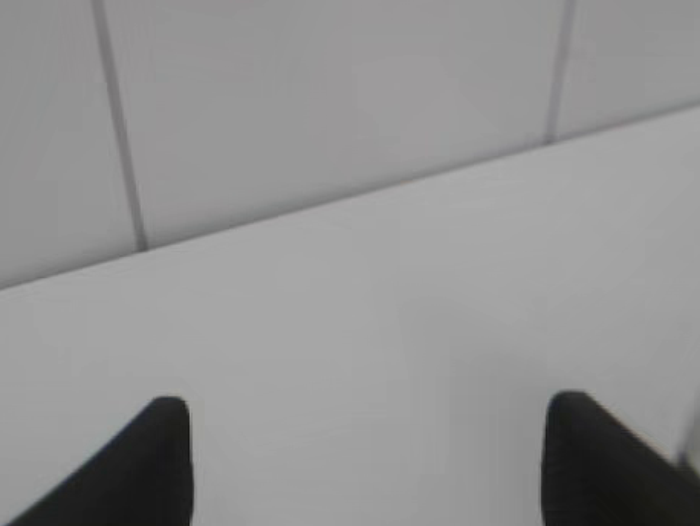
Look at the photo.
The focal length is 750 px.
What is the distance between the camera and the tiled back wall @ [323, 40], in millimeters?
About 561 mm.
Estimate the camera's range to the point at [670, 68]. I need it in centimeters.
The camera is 74.9 cm from the point at [670, 68].
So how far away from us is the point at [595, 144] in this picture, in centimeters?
It's 72.9 cm away.
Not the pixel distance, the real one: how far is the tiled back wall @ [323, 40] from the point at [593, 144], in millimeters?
The distance is about 312 mm.
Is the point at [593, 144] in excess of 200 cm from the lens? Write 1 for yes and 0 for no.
0
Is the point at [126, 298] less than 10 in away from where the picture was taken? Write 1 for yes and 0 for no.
0
